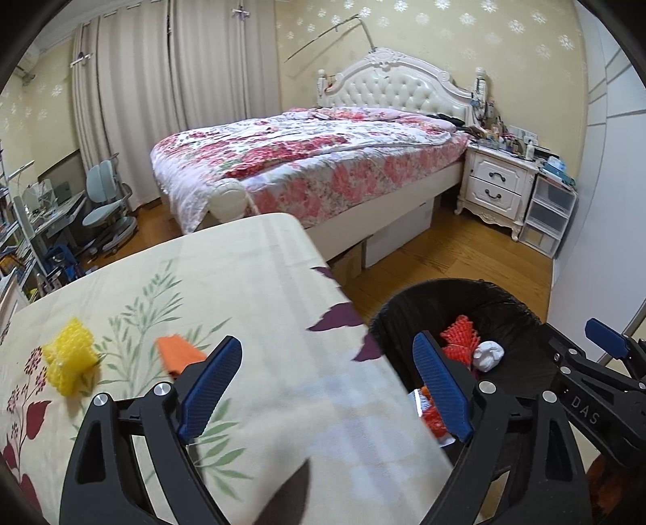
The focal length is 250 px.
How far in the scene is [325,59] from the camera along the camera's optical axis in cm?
212.6

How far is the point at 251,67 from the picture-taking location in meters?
2.143

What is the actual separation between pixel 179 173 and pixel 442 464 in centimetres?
97.5

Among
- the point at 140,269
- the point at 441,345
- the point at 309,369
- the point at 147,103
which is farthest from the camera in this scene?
the point at 147,103

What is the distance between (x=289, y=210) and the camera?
672mm

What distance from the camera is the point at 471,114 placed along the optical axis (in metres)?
1.413

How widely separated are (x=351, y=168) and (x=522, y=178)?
1277mm

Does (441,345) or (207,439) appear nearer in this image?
(207,439)

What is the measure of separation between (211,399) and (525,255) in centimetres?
181.7

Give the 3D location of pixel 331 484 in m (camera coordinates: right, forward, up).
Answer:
(0.004, 0.106, -0.125)

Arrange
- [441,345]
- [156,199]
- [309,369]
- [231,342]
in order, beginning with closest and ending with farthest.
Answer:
[231,342] < [309,369] < [441,345] < [156,199]

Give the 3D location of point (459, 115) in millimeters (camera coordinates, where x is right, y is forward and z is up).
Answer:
(1097, 1498, 1265)

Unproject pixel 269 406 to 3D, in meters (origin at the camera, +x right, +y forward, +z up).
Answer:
(-0.037, 0.147, -0.091)

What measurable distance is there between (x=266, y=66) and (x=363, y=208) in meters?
2.821

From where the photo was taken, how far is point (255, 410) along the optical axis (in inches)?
5.65

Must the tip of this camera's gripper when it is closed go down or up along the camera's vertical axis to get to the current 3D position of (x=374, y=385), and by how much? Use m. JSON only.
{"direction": "down", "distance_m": 0.046}

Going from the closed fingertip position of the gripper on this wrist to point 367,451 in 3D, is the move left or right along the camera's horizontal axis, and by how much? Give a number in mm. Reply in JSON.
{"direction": "right", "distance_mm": 27}

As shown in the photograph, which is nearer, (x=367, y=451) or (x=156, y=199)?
(x=367, y=451)

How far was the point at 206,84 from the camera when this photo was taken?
193.6 centimetres

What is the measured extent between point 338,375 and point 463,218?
1841 mm

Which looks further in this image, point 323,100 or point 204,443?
point 323,100

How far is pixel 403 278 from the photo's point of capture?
1.177 m

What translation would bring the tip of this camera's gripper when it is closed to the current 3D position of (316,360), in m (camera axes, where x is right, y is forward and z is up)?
(-0.006, 0.046, -0.031)

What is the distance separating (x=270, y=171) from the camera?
0.611m

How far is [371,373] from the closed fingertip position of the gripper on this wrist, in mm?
64

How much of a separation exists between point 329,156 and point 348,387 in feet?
2.326

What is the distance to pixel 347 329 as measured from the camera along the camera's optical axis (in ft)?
0.653
